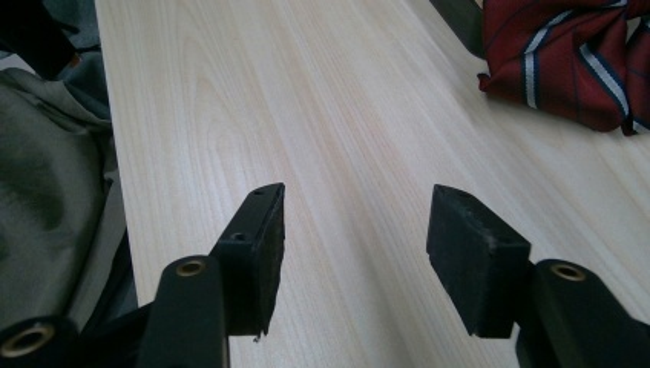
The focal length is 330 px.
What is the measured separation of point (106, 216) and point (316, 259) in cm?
20.0

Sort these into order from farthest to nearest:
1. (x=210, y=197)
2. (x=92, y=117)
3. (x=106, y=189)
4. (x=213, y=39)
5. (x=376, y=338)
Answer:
(x=92, y=117) → (x=106, y=189) → (x=213, y=39) → (x=210, y=197) → (x=376, y=338)

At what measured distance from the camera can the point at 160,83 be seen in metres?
0.231

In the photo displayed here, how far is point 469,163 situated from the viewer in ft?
0.575

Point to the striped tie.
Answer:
[566,62]

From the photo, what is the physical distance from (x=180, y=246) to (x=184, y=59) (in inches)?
5.27

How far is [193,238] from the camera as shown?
0.188 metres

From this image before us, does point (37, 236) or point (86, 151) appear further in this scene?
point (86, 151)

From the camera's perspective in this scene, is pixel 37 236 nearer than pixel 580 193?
No

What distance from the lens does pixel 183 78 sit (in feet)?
0.751

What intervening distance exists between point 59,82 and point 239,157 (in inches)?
9.52

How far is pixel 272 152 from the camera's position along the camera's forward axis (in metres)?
0.197

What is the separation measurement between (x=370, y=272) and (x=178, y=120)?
0.155 m

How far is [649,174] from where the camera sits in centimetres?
15.9

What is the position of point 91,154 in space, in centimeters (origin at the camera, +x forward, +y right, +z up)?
(29.6, -20.9, 2.8)

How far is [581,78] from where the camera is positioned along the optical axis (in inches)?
6.13

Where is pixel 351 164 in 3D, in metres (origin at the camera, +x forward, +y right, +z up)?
(0.186, 0.016, 0.011)

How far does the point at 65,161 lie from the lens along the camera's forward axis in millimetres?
275
